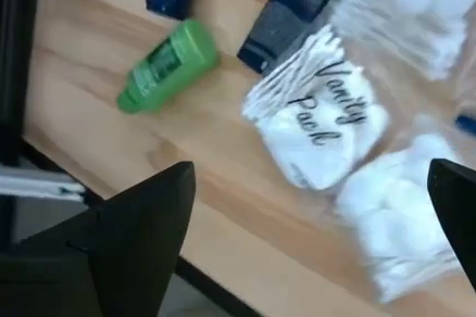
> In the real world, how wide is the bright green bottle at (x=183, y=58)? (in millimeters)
roughly 36 millimeters
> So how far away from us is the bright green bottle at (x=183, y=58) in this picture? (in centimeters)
Depth: 25.5 centimeters.
